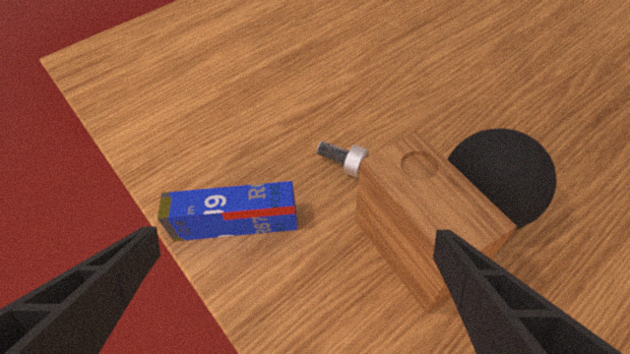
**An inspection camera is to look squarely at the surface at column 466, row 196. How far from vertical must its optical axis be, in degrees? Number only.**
0

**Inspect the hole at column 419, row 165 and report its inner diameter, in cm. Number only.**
2

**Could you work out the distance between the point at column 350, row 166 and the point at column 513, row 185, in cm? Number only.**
11

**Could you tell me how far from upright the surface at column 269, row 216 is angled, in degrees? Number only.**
0

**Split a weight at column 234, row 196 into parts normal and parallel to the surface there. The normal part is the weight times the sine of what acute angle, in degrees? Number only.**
90

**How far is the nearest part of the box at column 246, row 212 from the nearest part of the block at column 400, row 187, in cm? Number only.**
4

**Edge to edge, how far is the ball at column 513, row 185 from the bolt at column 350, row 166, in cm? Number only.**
6

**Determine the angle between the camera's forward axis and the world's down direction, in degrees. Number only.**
36

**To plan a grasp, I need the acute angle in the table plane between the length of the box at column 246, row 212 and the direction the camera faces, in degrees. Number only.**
88

